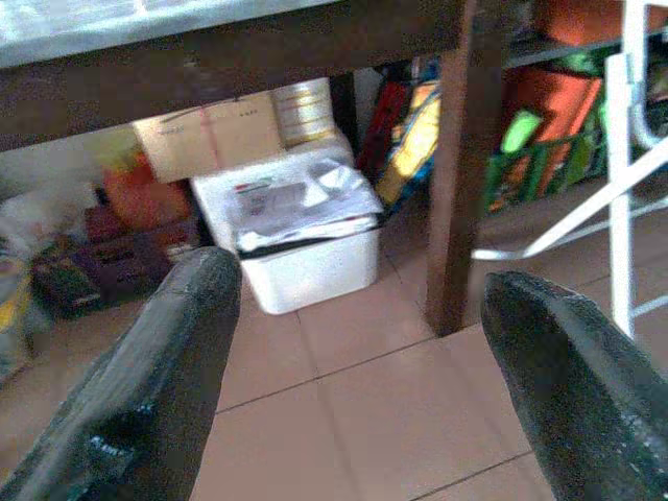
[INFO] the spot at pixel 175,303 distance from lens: 0.073 m
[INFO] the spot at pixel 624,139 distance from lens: 0.694 m
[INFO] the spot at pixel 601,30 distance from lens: 0.997 m
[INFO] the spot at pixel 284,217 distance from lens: 0.900 m
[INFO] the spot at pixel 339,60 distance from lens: 0.485 m
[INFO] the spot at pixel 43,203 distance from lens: 1.007 m
